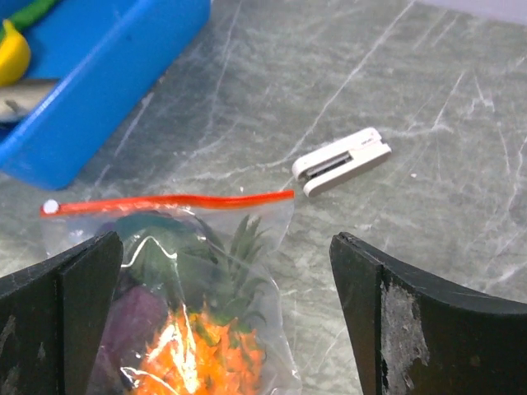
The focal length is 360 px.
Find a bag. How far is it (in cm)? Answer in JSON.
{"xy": [194, 341], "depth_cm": 25.5}
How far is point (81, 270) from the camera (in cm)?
11.4
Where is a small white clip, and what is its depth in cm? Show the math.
Position in the image: (323, 169)
Edges: (299, 180), (381, 142)
Span in the image = √((381 − 299)² + (180 − 142)²) = 90 px
Actual span ≈ 9.8 cm
Distance = focal length × actual span / span in the image = 360 × 9.8 / 90 = 39.2 cm
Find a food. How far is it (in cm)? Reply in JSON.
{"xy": [2, 70], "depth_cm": 45.9}
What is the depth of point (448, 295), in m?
0.077
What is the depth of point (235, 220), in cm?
37.1
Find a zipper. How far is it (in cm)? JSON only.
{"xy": [53, 209], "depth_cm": 37.0}
